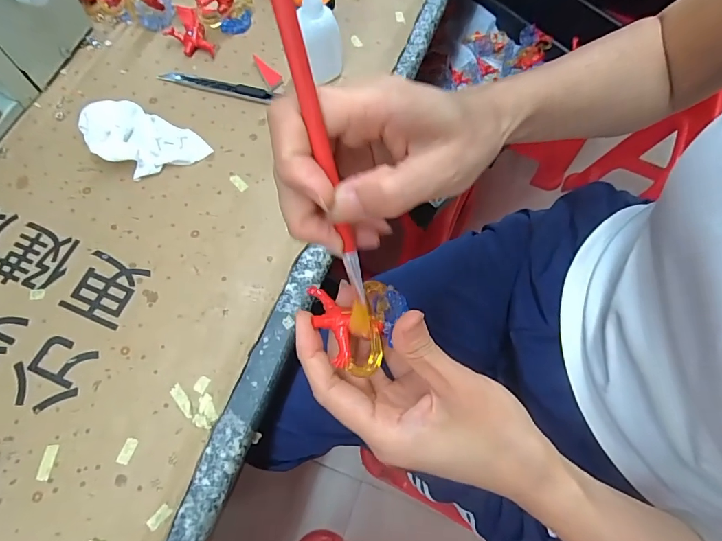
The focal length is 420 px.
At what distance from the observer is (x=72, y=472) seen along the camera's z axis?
0.267 metres

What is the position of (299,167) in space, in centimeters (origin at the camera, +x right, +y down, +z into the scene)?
(-2.4, -3.9, 16.0)

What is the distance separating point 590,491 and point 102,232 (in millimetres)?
365

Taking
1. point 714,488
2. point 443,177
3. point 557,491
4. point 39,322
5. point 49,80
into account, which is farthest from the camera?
point 49,80

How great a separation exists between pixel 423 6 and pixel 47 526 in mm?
532

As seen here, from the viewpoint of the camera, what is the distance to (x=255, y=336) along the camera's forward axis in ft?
1.004

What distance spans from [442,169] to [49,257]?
0.308 m

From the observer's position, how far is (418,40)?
1.386 feet

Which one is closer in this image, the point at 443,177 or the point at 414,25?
the point at 443,177

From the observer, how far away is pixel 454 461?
19.4 cm

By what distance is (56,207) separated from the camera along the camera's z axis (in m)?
0.333

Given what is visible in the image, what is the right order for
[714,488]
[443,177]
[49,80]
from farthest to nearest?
[49,80] → [714,488] → [443,177]

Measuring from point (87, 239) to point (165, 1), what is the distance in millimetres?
249

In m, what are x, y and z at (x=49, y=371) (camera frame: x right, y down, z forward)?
(-0.217, 0.070, 0.289)

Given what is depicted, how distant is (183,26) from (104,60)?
0.261 ft

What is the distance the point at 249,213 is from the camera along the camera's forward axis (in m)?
0.337

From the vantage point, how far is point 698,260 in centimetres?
22.0

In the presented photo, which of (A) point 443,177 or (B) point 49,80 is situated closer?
(A) point 443,177

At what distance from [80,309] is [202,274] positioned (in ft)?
0.295

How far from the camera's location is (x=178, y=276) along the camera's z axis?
31.6 cm

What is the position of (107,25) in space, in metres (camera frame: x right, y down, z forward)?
(-0.248, -0.240, 0.406)

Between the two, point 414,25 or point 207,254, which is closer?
point 207,254

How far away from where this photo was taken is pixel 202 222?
1.093 ft
